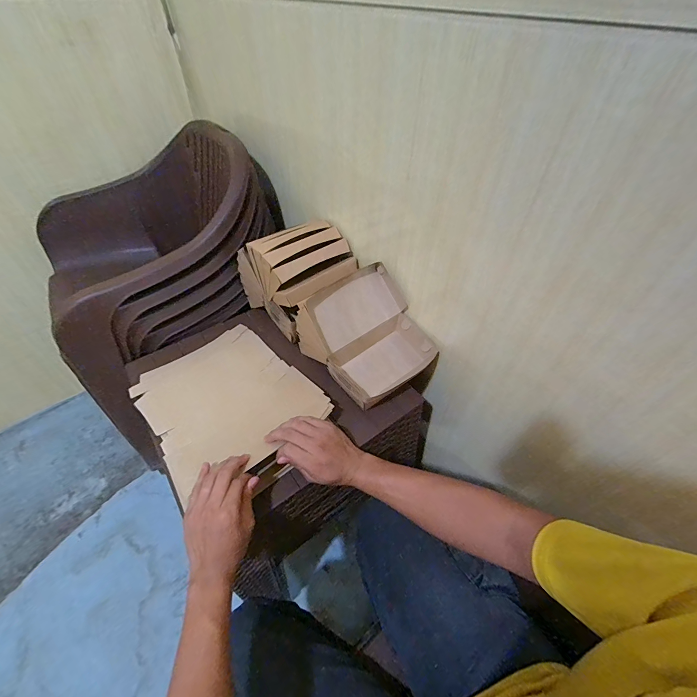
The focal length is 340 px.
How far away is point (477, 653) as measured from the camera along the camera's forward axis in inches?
19.13

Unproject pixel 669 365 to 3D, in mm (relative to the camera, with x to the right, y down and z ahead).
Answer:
(350, 19, 366)

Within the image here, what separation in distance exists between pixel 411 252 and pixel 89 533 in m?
1.260

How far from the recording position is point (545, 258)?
16.22 inches

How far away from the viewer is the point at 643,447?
1.396 ft

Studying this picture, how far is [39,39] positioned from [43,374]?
101.1 centimetres

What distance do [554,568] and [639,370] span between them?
24.0 centimetres

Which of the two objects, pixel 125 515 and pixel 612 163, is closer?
pixel 612 163

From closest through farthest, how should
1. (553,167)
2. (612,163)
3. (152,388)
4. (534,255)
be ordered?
(612,163) → (553,167) → (534,255) → (152,388)

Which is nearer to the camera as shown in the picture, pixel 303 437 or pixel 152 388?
pixel 303 437

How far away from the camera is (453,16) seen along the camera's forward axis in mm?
371

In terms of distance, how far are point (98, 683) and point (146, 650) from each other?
0.108 metres

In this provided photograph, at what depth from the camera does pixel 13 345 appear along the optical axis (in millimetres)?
1135

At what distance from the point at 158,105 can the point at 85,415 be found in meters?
1.112

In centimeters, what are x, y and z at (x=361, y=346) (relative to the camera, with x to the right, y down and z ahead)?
(2.6, -0.4, 65.8)

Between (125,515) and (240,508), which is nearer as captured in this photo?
(240,508)

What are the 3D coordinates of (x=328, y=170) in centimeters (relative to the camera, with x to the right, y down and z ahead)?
(-4.0, -35.7, 67.2)

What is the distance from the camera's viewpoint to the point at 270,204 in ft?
2.842

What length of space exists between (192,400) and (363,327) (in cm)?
35.1

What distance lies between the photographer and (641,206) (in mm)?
327

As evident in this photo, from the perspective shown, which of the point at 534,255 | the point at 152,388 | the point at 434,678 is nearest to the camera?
the point at 534,255

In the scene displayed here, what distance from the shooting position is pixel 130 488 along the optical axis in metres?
1.120

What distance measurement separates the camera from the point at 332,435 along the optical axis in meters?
0.528
